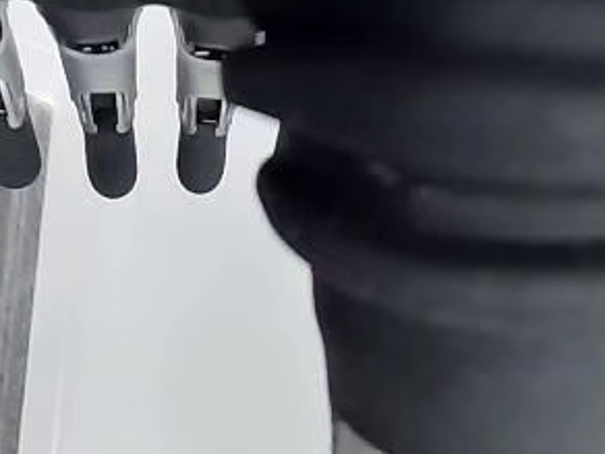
In this image, the depth of the spot at column 347, row 100 is roughly 5.6 cm.
From the lens, the spot at column 297, row 183 is about 6.6 cm away.
Judging by eye, the spot at column 355, row 407 is 6.9 cm from the camera.
